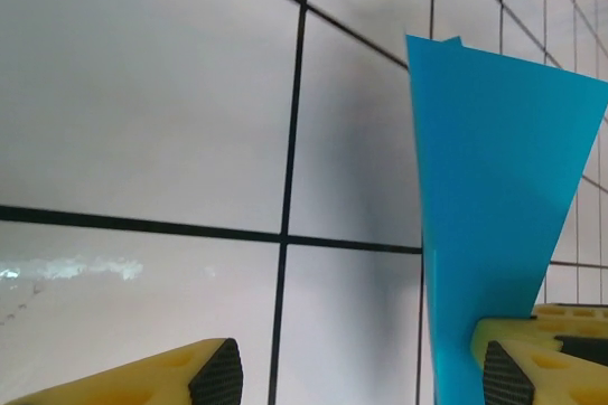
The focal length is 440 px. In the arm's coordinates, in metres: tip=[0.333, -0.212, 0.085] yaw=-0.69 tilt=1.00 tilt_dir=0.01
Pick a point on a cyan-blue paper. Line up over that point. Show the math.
Cyan-blue paper: at (506, 125)
Spot straight below the gripper: (182, 321)
Gap right in the picture: about 0.076 m
Gap up in the picture: about 0.067 m
Picture right, in the arm's axes = (cos(yaw), sin(yaw)) = (cos(-0.69), sin(-0.69)) = (0.771, -0.637)
Picture up, in the arm's axes = (-sin(yaw), cos(yaw)) = (0.637, 0.771)
Move = gap right * picture right + gap up * picture up = 0.076 * (0.771, -0.637) + 0.067 * (0.637, 0.771) = (0.101, 0.003) m
Target = tip + move = (0.333, -0.212) + (0.101, 0.003) = (0.434, -0.209) m
Distance to move = sqrt(0.101^2 + 0.003^2) = 0.101 m
Lined up before the move (within 0.02 m)? 0.101 >= 0.02, so no
